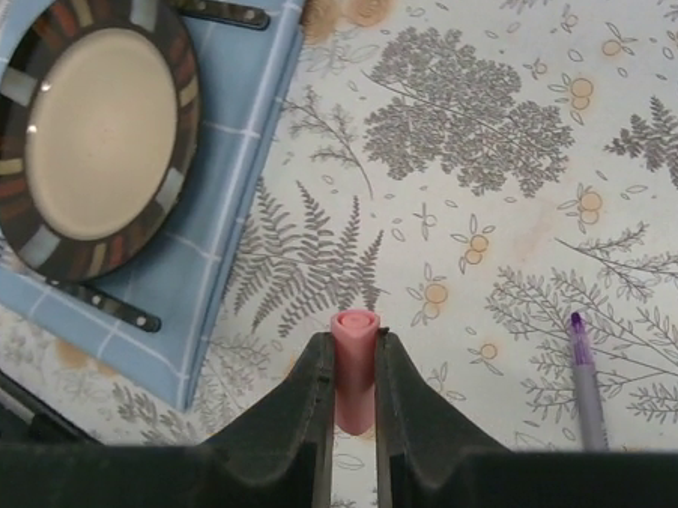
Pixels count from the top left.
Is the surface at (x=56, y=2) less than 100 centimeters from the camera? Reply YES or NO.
YES.
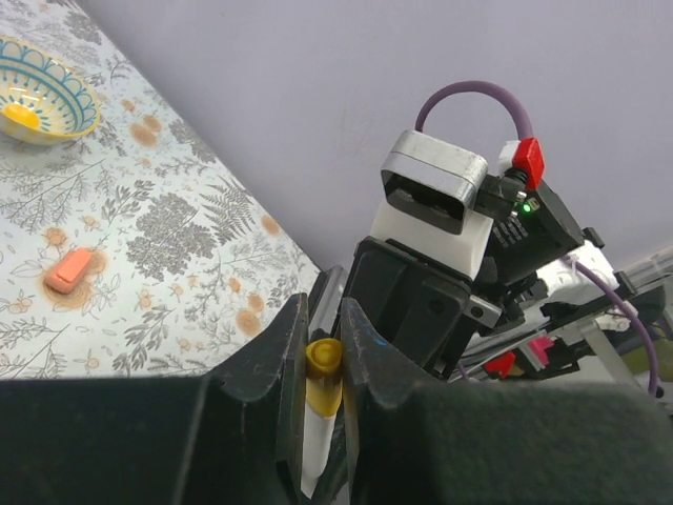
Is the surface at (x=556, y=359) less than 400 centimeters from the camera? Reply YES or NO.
YES.
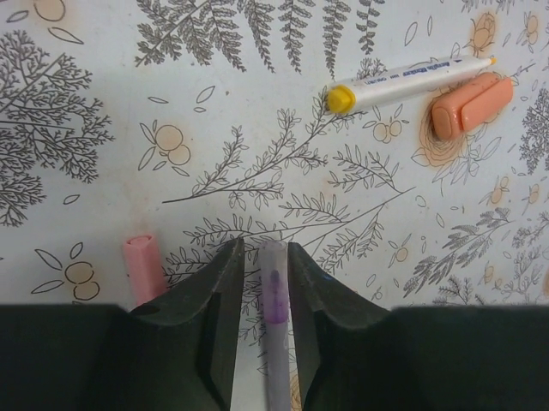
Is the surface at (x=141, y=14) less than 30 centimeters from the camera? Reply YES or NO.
YES.
